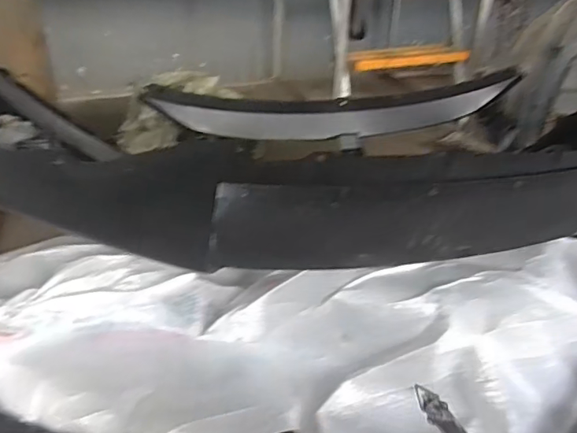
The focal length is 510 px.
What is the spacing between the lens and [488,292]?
1.008 meters

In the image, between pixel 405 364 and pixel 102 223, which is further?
pixel 405 364

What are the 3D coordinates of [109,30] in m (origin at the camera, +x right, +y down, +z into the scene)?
(-0.877, -0.914, 2.468)

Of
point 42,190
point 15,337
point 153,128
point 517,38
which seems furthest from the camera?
point 517,38

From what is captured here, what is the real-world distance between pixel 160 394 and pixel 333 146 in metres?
0.713

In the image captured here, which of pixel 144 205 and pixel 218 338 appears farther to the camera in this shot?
pixel 218 338

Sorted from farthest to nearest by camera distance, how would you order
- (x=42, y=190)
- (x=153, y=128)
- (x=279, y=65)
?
1. (x=279, y=65)
2. (x=153, y=128)
3. (x=42, y=190)

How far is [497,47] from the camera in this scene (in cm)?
225.0

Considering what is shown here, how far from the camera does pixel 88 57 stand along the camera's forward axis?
97.59 inches

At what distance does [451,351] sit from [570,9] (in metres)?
1.664

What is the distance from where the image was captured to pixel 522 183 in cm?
96.0

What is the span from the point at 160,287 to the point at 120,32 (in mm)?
1822

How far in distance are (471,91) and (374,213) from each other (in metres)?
0.686

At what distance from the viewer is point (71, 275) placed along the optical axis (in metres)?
1.096

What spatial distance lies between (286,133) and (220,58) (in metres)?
1.498

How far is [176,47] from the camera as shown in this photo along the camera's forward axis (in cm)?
266.9

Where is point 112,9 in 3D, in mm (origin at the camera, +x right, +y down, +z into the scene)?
(-853, -1000, 2429)

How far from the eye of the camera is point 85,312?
107.8 centimetres

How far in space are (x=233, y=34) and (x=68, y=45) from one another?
2.689 ft

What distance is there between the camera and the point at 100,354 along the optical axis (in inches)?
41.33

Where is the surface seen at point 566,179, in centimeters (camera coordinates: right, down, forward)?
(53.2, -7.2, 97.4)

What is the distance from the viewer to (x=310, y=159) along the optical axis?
2.903ft
